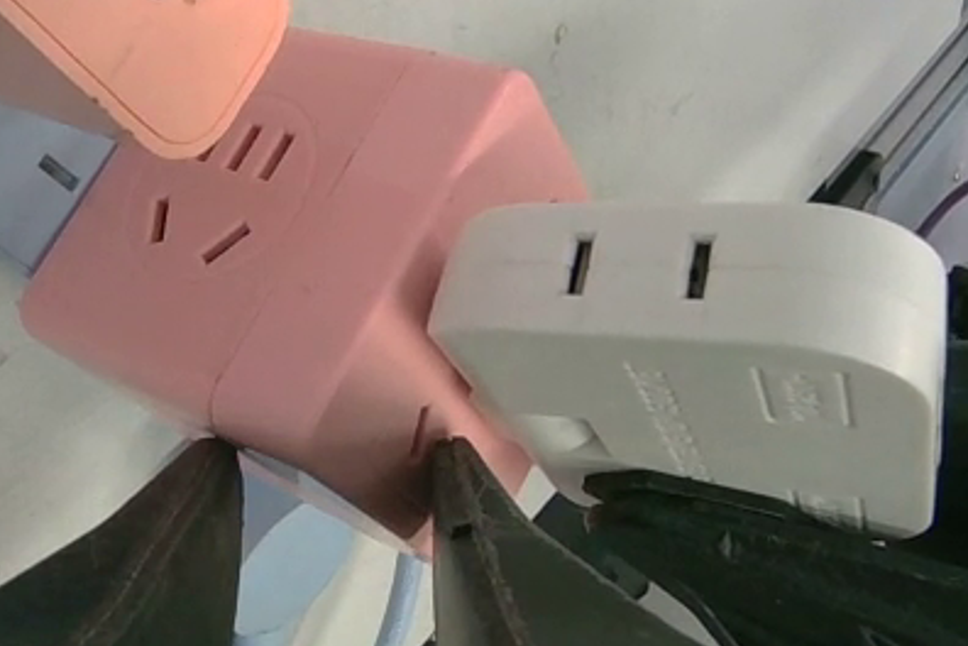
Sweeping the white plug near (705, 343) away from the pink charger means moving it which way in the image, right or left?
Right
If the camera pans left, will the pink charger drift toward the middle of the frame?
Yes
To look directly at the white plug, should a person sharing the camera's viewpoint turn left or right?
Right
